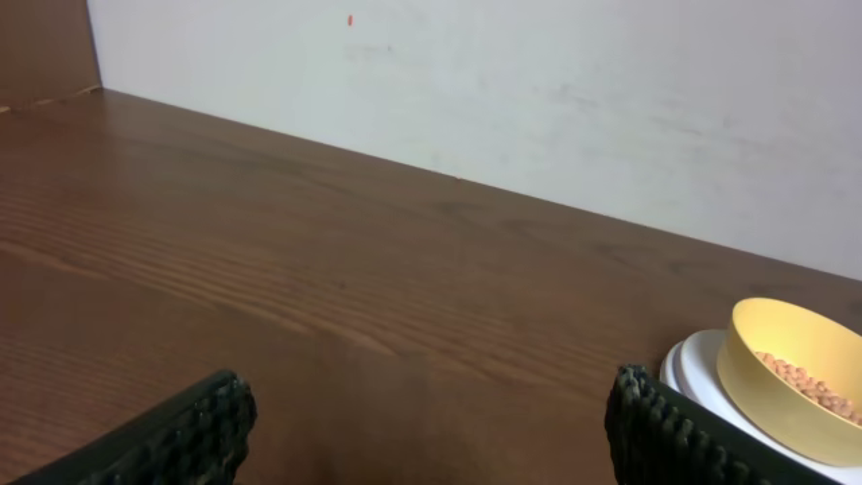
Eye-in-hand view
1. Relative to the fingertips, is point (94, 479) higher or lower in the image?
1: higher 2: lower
2: lower
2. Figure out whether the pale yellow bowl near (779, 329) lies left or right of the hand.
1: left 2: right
2: right
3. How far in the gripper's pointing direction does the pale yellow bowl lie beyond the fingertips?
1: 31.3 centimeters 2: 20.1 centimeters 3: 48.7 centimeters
2: 20.1 centimeters
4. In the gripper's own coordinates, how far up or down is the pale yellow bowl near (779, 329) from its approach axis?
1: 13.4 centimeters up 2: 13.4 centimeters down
2: 13.4 centimeters down
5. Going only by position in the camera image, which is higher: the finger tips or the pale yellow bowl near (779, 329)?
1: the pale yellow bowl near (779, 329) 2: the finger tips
1: the pale yellow bowl near (779, 329)
